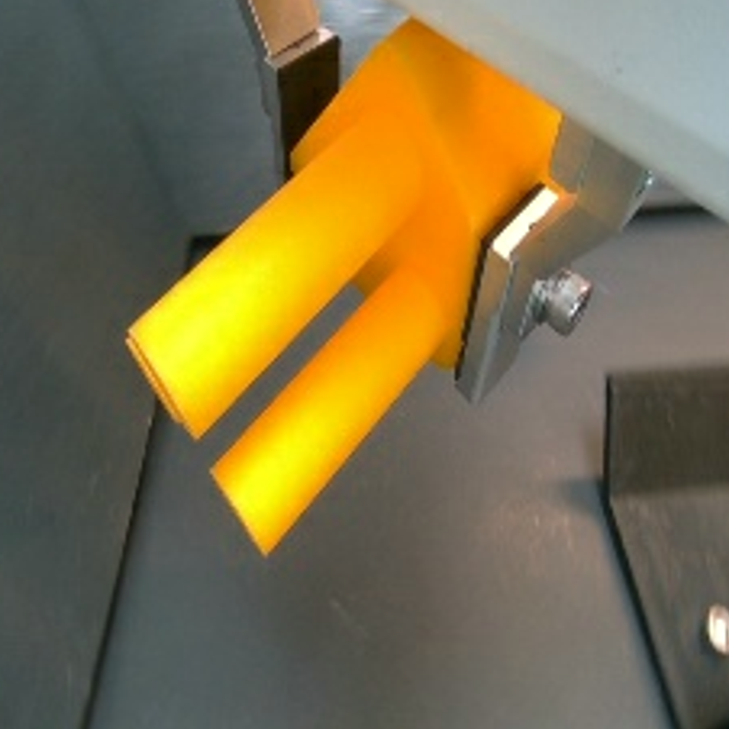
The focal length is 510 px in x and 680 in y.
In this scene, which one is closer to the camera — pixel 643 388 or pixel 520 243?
pixel 520 243

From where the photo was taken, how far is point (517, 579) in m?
0.204

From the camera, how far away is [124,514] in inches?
8.25

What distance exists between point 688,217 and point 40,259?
0.365m

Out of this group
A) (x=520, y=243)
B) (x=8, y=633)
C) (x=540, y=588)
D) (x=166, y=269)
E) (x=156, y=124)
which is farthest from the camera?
(x=156, y=124)

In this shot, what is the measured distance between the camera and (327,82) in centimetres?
15.4

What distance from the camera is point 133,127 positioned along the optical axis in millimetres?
299

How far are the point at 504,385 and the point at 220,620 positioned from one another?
0.156 meters

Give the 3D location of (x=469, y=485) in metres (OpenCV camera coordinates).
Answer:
(0.047, 0.041, 0.227)

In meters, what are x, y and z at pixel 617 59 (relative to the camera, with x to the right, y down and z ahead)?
(0.031, -0.028, 0.062)

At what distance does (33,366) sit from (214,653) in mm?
114

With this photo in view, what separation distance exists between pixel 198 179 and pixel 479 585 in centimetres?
23.3

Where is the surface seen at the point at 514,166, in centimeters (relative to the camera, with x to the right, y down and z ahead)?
(3.3, -3.3, 11.2)

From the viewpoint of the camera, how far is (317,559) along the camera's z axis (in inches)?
8.24

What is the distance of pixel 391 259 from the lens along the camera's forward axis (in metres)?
0.131

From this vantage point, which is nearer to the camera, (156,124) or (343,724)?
(343,724)

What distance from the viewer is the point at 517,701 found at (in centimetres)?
18.1

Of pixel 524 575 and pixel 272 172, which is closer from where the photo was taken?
pixel 524 575

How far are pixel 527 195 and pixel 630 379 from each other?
0.414ft

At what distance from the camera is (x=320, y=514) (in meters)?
0.220

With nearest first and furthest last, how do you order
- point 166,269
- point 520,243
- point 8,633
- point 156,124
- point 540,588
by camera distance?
point 520,243 < point 8,633 < point 540,588 < point 166,269 < point 156,124

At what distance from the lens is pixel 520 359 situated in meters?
0.264

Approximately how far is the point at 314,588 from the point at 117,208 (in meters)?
0.183
